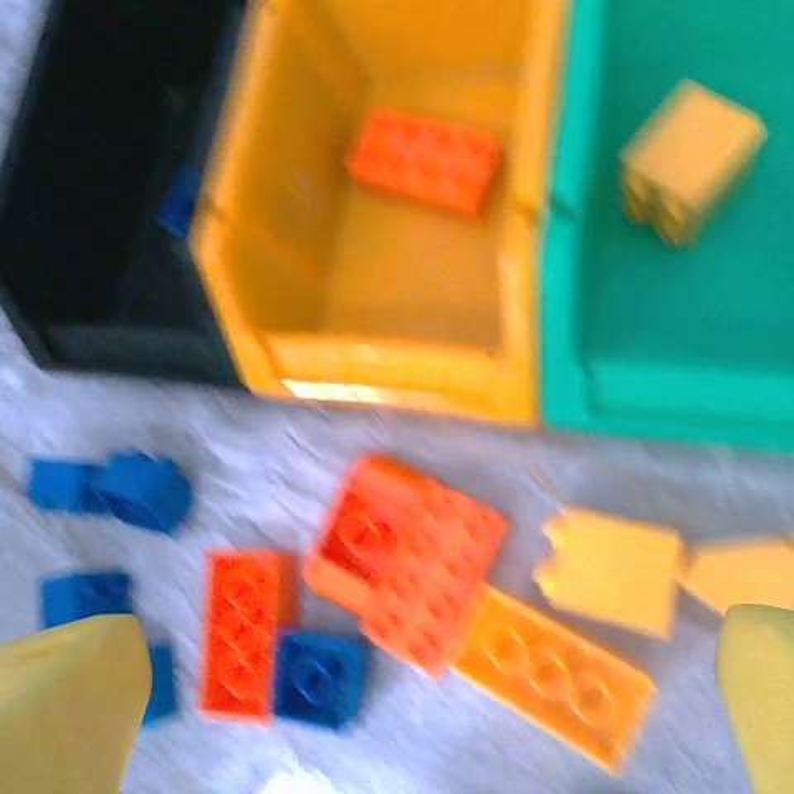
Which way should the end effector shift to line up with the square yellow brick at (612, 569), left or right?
right
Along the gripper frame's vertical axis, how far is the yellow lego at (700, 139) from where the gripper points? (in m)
up 0.058 m
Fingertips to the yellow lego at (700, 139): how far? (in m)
0.208 m
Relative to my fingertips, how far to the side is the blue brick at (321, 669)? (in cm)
left 4.0 cm
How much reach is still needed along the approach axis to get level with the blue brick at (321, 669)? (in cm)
10.6 cm
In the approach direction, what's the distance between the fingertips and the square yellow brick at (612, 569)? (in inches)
3.8 in
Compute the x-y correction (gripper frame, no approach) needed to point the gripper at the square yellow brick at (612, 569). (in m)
right 0.060 m, then down 0.068 m
